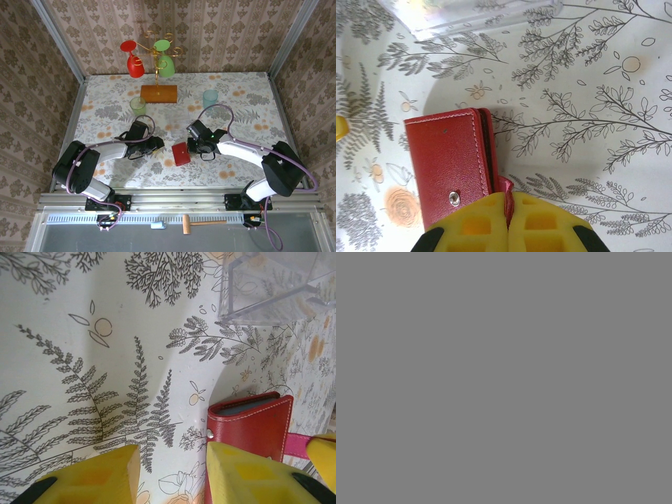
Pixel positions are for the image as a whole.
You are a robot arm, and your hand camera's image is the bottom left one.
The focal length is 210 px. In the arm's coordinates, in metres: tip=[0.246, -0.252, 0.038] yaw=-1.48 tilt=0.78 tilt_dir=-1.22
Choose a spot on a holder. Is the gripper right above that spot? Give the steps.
Holder: pixel (252, 422)
Spot straight below the gripper: (143, 434)
Error right in the picture ~ 0.071 m
Error up in the picture ~ -0.010 m, ignoring height (the point only appears above the landing spot because of the viewpoint)
Picture right, in the arm's axes = (cos(yaw), sin(yaw)) = (cos(-1.48), sin(-1.48)) = (0.091, -0.996)
Picture up, in the arm's axes = (-sin(yaw), cos(yaw)) = (0.996, 0.091)
Move = error right * picture right + error up * picture up = 0.071 * (0.091, -0.996) + (-0.010) * (0.996, 0.091) = (-0.003, -0.072) m
Target = tip + move = (0.246, -0.252) + (-0.003, -0.072) = (0.243, -0.324) m
Length of the move = sqrt((-0.003)**2 + (-0.072)**2) = 0.072 m
Lined up (within 0.02 m)? 0.072 >= 0.02, so no
